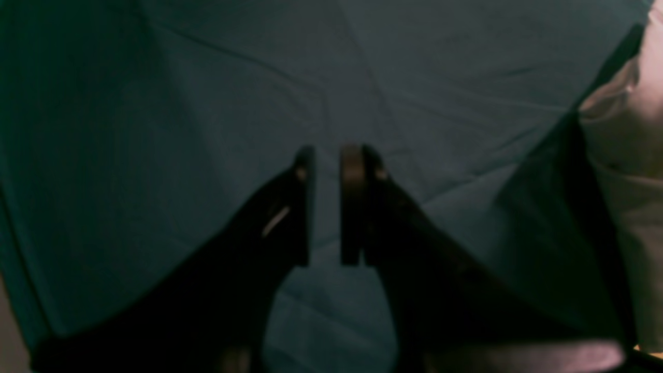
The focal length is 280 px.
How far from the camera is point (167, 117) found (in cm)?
20.3

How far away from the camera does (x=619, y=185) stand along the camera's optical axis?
183mm

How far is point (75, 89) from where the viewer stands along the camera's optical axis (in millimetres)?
202

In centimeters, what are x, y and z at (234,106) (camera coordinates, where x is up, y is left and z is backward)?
(6.1, 7.5, -20.5)

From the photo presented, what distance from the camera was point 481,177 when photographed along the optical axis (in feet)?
0.679

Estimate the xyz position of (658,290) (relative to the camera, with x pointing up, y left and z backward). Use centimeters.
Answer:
(-6.7, -21.3, -18.2)

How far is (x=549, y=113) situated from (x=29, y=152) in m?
0.384

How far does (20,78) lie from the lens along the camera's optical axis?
201 mm

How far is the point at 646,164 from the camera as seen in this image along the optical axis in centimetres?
17.1

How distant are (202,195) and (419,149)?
16.0 cm

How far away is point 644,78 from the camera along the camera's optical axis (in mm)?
164

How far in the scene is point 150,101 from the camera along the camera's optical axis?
20.3 cm

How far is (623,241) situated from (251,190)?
26.3 centimetres

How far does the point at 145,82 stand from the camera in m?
0.204

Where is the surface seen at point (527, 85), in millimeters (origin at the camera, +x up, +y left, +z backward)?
(79, -145, -213)

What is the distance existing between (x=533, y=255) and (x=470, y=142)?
0.306 ft

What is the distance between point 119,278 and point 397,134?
0.720ft

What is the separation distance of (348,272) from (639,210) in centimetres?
19.5
